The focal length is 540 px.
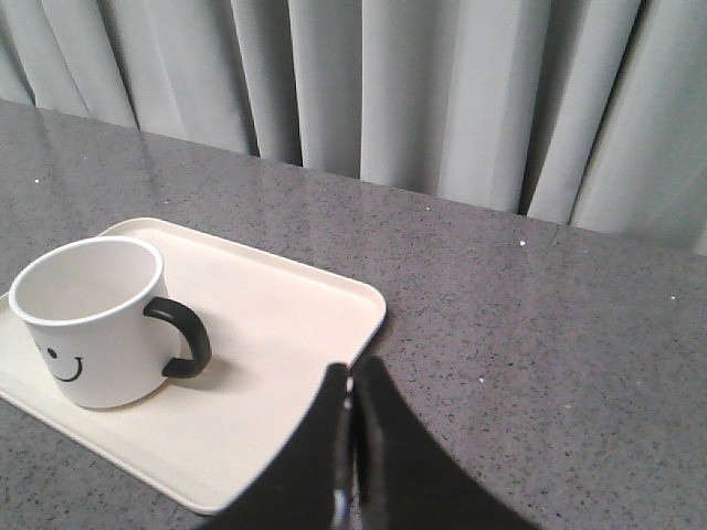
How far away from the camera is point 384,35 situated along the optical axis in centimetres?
54.4

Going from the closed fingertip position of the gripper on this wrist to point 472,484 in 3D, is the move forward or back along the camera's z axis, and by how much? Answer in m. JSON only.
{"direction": "back", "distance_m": 0.047}

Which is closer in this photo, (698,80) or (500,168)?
(698,80)

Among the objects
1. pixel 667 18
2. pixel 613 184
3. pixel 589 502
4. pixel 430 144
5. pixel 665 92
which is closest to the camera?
pixel 589 502

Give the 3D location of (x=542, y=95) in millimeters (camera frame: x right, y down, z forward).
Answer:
(189, -154, 538)

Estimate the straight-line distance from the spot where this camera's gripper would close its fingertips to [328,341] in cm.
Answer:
31.4

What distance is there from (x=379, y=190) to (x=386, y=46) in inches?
6.18

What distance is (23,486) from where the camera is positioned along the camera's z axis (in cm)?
33.7

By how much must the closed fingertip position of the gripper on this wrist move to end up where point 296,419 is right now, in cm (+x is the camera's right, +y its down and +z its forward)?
(-3.9, 8.1, 25.4)

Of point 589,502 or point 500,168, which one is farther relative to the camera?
point 500,168

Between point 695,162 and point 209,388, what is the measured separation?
0.47 m

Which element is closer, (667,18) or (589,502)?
(589,502)

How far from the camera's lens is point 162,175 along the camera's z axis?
2.192ft

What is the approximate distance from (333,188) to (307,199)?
0.125 feet

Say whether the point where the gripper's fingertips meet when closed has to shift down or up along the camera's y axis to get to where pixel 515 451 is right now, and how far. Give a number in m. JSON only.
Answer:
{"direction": "down", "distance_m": 0.095}

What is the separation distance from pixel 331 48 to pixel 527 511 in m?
0.49

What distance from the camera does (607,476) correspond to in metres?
0.33

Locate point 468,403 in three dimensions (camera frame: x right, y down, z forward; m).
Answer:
(0.083, 0.106, 0.381)

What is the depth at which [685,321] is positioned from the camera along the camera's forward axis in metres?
0.45

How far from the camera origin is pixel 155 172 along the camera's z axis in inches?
26.52

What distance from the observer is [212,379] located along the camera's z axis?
15.72 inches

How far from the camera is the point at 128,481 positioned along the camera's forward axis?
1.107 feet

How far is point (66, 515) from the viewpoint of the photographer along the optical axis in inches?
12.68

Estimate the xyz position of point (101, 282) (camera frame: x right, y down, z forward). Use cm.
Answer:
(-18.5, 2.2, 40.7)

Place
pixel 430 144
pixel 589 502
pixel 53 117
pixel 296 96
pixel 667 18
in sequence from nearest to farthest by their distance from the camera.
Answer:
1. pixel 589 502
2. pixel 667 18
3. pixel 430 144
4. pixel 296 96
5. pixel 53 117

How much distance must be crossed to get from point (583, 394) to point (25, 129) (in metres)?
0.80

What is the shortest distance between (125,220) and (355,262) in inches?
10.24
